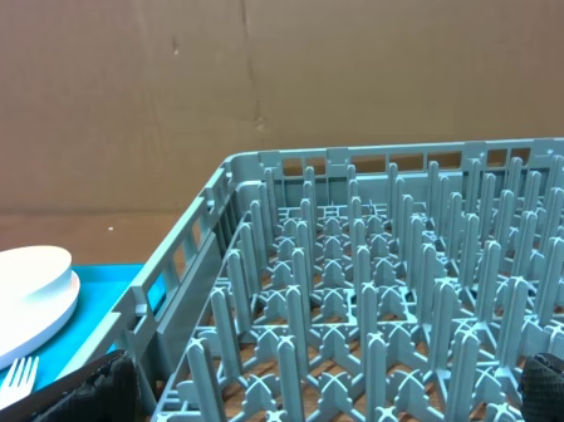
* **fingertips to the white plastic fork seen at column 15, row 388 along approach axis (metres):** 0.162
* **the grey dish rack seen at column 373, row 230 distance to camera (metres):** 0.518
* **end effector centering move for the white plastic fork seen at column 15, row 388 (metres; positive means left and down):** [0.249, 0.180]
